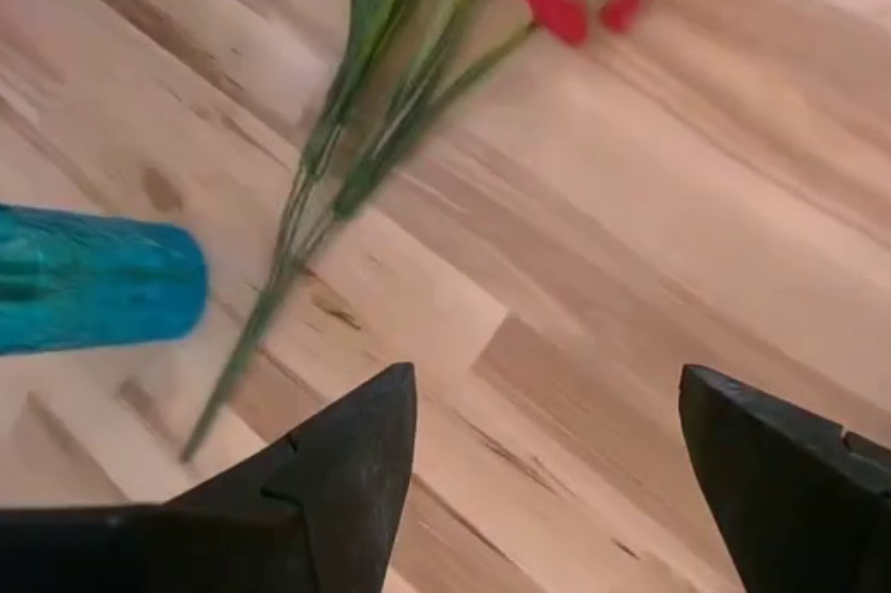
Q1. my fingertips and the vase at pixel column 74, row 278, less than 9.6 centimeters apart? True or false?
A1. false

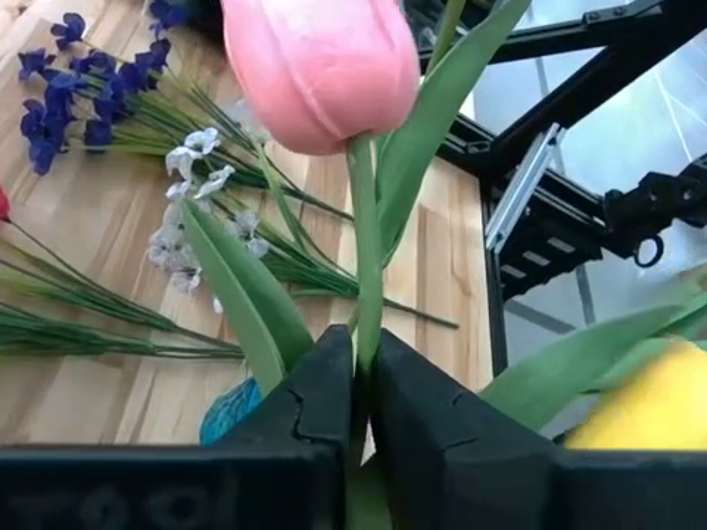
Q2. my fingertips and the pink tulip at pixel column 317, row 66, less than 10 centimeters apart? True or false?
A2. true

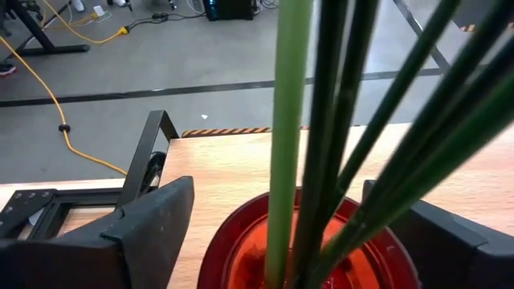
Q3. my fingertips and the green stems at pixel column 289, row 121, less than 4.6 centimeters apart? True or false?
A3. false

